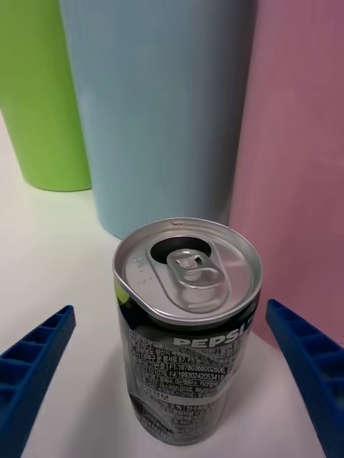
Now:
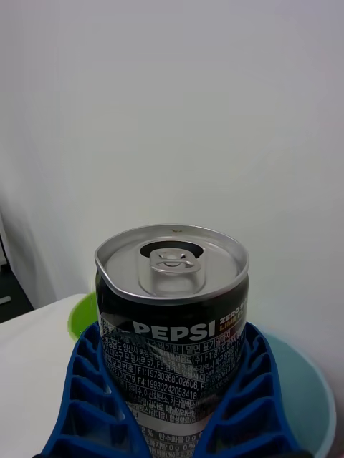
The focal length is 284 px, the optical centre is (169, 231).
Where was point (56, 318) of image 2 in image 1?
out of view
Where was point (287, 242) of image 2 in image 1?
out of view
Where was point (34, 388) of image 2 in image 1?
out of view
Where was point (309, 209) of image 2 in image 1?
out of view
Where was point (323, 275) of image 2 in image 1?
out of view
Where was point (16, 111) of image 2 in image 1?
out of view
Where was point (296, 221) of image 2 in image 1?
out of view
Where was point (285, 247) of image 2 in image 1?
out of view
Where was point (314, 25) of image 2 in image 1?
out of view
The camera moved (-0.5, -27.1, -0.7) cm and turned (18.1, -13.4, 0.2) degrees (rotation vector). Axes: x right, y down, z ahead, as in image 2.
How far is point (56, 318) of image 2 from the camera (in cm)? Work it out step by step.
Same point in image 1: out of view, so can't triangulate
Depth ≈ 77.1 cm
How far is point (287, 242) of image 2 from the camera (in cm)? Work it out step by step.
Same point in image 1: out of view, so can't triangulate
Depth ≈ 27.8 cm
